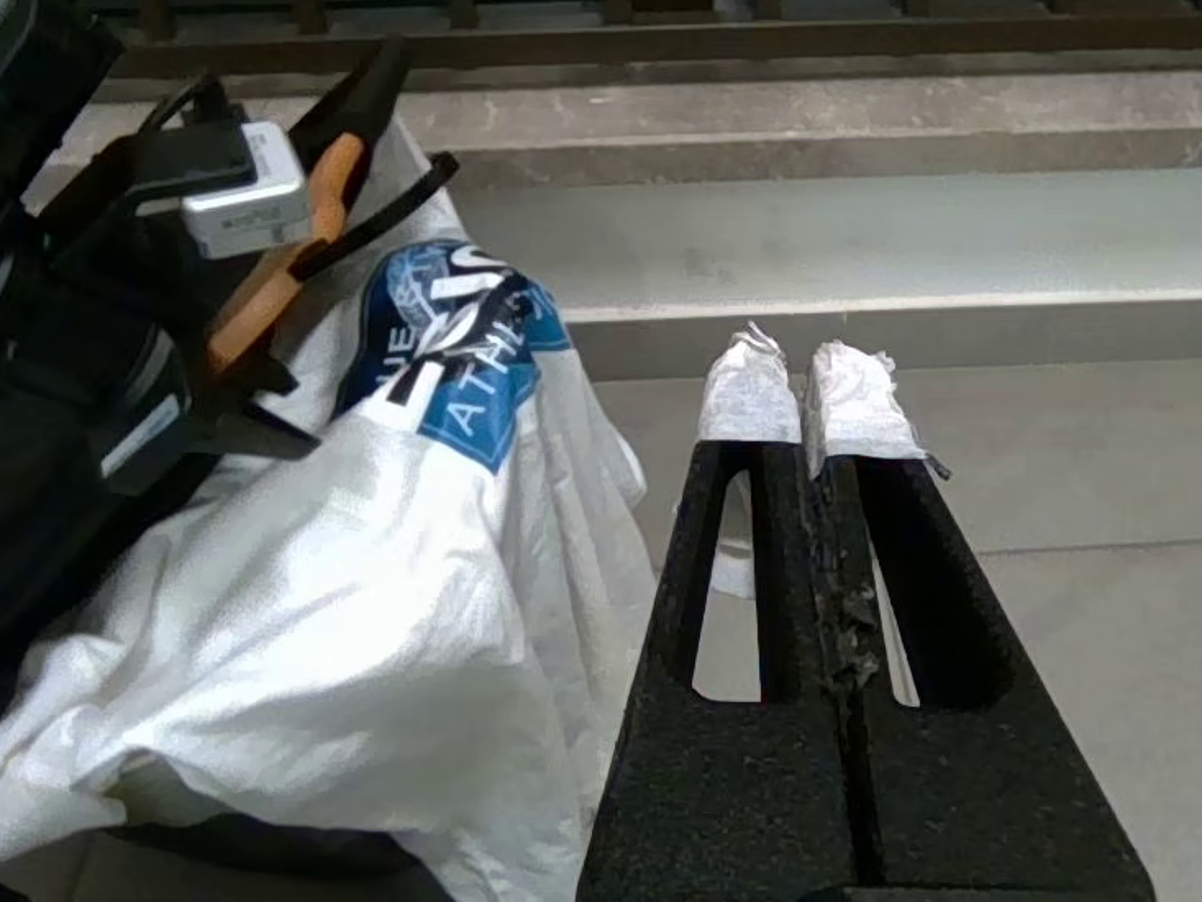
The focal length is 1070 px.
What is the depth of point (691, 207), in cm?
91.9
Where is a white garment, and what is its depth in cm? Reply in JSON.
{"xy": [341, 661], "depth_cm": 43.9}
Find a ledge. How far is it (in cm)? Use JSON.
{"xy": [560, 136], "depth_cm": 85.5}
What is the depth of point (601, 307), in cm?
99.2
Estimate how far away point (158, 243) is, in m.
0.353
